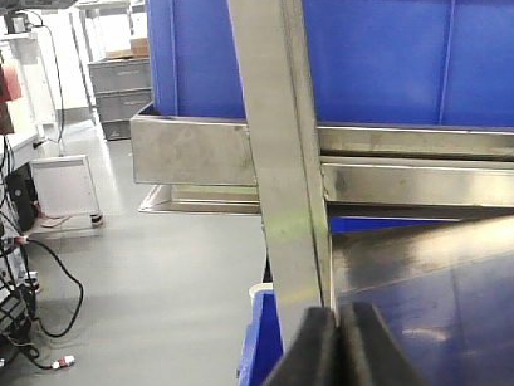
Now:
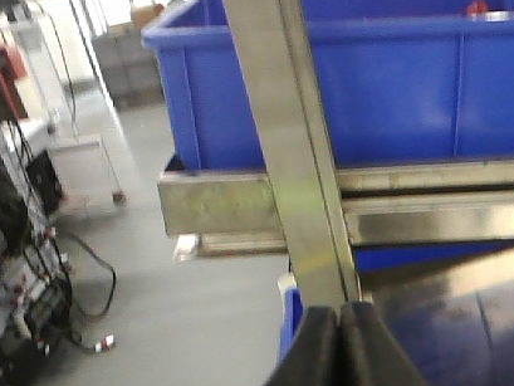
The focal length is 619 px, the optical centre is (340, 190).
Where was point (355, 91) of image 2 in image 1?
[342, 48]
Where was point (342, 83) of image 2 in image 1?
[329, 38]
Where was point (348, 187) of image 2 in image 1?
[328, 146]
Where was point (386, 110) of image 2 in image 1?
[372, 71]
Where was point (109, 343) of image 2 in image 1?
[68, 363]
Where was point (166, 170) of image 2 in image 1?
[141, 114]
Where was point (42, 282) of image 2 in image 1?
[5, 290]
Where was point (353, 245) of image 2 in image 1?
[328, 204]
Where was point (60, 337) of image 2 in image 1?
[17, 353]
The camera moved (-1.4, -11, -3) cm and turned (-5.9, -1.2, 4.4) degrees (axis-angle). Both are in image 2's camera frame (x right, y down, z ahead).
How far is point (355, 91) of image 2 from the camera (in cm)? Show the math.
In image 1: (342, 48)
Lens distortion: small
With the camera's turn undone = (342, 48) rotated by (5.9, 1.2, -4.4) degrees = (341, -21)
Disparity in y = -21 - 91 = -112 px
Pixels from centre = -21 - 190 = -211 px
Depth = (focal length * move down - pixels from centre * move ahead) / disparity = (619 * (-11) - (-211) * (-3)) / (-112) = (-6809 - 633) / (-112) = -7442 / (-112) = 66.4 cm
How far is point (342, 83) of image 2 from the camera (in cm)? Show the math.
In image 1: (329, 38)
Lens distortion: small
With the camera's turn undone = (329, 38) rotated by (5.9, 1.2, -4.4) degrees = (327, -31)
Disparity in y = -31 - 83 = -114 px
Pixels from centre = -31 - 190 = -221 px
Depth = (focal length * move down - pixels from centre * move ahead) / disparity = (619 * (-11) - (-221) * (-3)) / (-114) = (-6809 - 663) / (-114) = -7472 / (-114) = 65.5 cm
